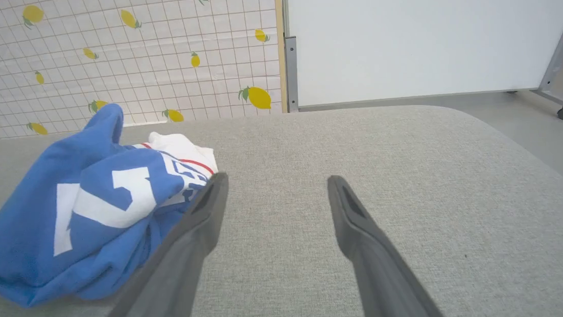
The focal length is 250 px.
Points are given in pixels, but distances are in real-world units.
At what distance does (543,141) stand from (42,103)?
169.0 cm

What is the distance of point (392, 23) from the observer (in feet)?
2.804

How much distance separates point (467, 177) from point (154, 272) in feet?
1.029

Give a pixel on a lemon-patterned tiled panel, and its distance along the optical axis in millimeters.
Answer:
(120, 51), 731 millimeters

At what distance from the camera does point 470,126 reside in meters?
0.361

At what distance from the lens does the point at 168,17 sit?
2.255ft

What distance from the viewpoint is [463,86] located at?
99.1 cm

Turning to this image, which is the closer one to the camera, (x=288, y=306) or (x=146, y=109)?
(x=288, y=306)

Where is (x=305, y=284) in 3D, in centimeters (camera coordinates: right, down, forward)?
(1.7, 9.2, 18.4)

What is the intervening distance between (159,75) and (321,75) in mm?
564

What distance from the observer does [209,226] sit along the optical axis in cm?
8.4

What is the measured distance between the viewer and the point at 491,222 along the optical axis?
227 millimetres

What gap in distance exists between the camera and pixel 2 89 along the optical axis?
77.5 cm

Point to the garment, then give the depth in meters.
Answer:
(79,210), 0.145 meters

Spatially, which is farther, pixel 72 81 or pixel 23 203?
pixel 72 81

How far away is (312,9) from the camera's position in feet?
2.688

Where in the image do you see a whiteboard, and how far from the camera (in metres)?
(426, 31), 0.873 metres

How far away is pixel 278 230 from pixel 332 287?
0.062m

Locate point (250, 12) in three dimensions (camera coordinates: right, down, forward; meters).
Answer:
(-0.086, -0.406, 0.689)

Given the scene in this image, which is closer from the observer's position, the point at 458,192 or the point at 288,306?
the point at 288,306
